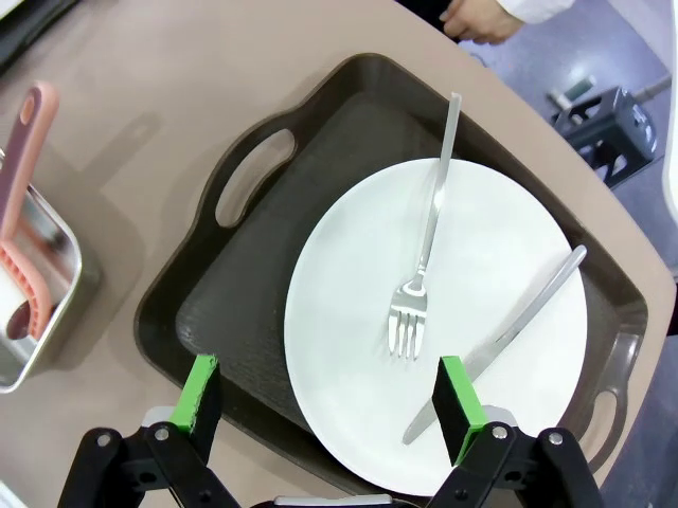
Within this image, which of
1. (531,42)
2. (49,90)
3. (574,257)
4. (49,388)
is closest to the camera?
(49,90)

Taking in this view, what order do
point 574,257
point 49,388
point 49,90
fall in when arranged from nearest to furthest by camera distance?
point 49,90 → point 49,388 → point 574,257

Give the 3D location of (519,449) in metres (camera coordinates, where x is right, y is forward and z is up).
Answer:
(0.050, 0.089, -0.052)

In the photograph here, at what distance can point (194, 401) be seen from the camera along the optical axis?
104 millimetres

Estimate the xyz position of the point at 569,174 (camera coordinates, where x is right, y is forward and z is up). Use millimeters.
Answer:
(228, 329, 88)

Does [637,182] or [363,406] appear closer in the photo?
[363,406]

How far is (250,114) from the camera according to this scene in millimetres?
280

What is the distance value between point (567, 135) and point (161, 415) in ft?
4.993

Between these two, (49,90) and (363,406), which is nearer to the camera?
(49,90)

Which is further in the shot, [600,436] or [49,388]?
[600,436]

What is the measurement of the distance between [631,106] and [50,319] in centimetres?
160.8

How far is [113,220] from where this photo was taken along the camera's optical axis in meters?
0.252

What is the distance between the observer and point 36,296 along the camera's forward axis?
19.2cm

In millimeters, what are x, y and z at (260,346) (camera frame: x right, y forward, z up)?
(-55, 258, -58)

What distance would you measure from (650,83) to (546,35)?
87.1cm

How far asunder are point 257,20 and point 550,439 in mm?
360

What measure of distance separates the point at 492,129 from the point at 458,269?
143mm

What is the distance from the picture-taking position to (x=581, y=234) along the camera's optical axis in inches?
11.85

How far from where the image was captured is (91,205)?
0.249 meters

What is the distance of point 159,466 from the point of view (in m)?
0.078

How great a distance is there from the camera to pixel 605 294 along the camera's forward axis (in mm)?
319

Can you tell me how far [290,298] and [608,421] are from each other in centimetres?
35.1

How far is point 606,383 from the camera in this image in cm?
29.8
